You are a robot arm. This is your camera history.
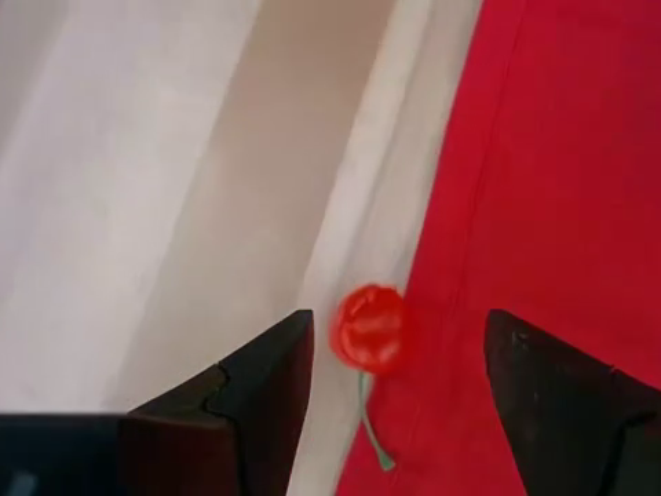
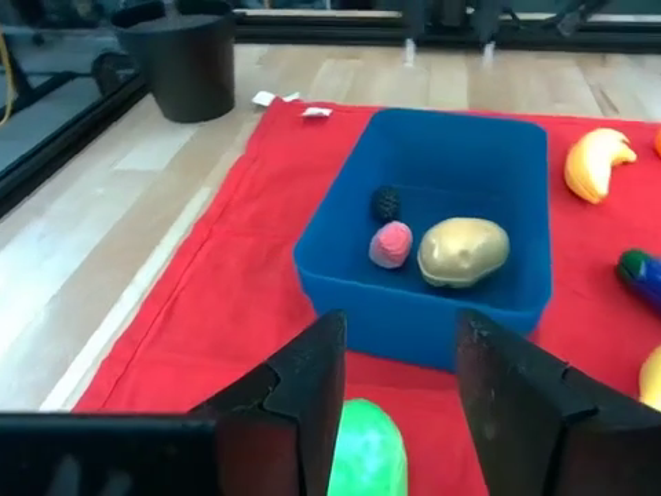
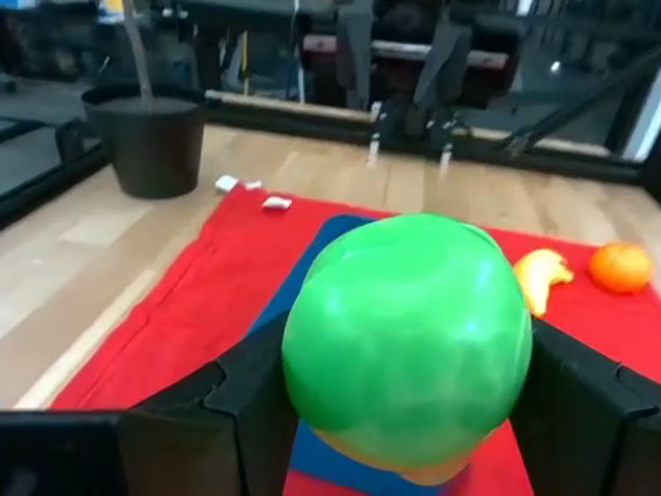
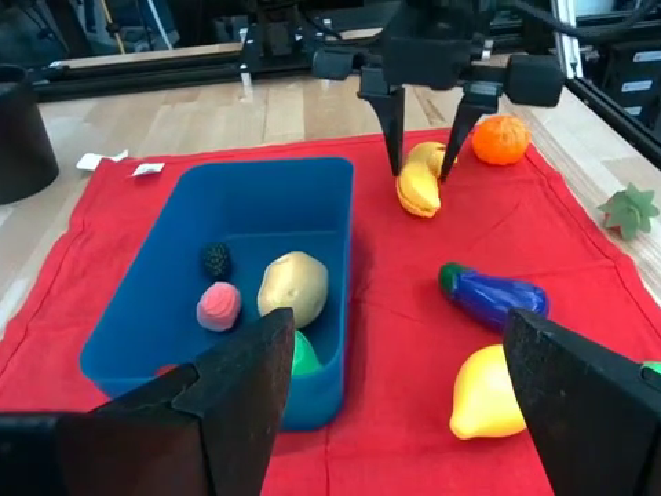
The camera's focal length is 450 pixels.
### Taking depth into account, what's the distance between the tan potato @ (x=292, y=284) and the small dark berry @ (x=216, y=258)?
~82 mm

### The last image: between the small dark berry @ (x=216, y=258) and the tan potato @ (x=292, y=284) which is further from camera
The farther one is the small dark berry.

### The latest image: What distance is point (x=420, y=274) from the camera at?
It's about 320 mm away.

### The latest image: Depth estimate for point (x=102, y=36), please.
Estimated at 2214 mm.

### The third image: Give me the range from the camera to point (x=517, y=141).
Around 634 mm.

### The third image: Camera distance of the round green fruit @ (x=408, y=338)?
The round green fruit @ (x=408, y=338) sits about 69 mm away.

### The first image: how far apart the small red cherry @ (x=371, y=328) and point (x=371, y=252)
approx 30 mm

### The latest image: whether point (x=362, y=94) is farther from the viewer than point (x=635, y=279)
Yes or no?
Yes

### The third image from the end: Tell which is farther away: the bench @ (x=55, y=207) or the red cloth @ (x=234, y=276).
That's the bench.

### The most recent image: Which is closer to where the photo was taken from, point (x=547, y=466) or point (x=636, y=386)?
That's point (x=636, y=386).

